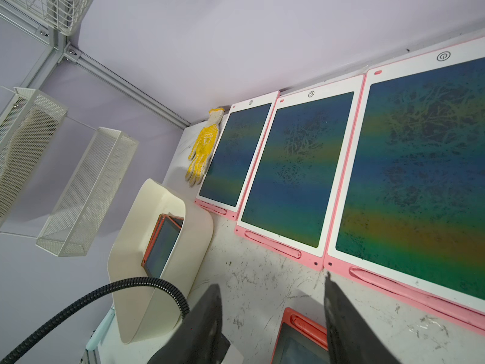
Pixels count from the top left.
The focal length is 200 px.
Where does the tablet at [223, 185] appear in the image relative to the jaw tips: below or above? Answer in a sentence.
The tablet at [223, 185] appears above the jaw tips in the image.
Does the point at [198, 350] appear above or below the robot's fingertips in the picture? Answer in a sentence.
In the picture, the point at [198, 350] is below the robot's fingertips.
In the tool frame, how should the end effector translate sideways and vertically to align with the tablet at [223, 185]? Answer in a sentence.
Go 11.0cm to the left and 13.7cm down.
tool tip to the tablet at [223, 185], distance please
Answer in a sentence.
The fingertips are 39.6cm from the tablet at [223, 185].
